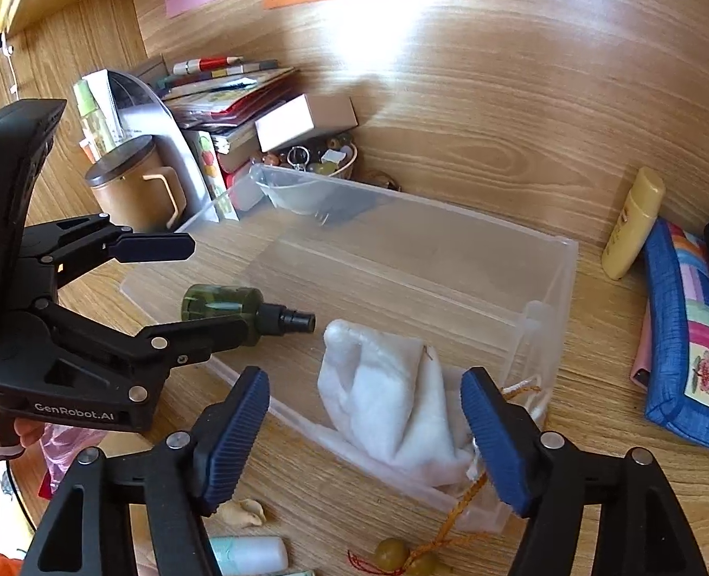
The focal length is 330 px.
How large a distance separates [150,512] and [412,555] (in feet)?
0.448

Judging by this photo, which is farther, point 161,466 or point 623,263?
point 623,263

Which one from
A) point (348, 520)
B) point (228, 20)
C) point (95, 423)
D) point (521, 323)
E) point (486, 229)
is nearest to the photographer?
point (95, 423)

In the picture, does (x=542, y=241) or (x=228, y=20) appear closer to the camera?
(x=542, y=241)

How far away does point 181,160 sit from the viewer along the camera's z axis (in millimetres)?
300

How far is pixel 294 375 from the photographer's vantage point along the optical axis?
22.1cm

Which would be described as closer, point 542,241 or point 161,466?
point 161,466

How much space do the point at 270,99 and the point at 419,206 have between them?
205mm

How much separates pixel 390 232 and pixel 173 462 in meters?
0.215

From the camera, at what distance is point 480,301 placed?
24.1 cm

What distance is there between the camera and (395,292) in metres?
0.260

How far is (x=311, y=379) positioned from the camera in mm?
217

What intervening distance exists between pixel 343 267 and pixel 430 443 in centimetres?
19.6

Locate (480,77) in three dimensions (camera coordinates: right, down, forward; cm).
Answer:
(10.5, -17.8, 22.8)

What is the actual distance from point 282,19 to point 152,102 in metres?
0.155

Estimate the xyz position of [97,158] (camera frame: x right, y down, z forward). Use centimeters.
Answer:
(-31.2, -15.6, 29.5)

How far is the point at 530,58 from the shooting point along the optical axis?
0.194m

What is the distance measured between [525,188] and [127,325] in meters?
0.401

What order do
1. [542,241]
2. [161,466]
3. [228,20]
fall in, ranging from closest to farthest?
[161,466]
[542,241]
[228,20]

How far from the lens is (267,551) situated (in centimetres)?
13.3

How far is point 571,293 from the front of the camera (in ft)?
0.474

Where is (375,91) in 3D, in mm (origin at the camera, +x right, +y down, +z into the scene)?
(19, -190, 285)

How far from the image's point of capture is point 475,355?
21.5 cm
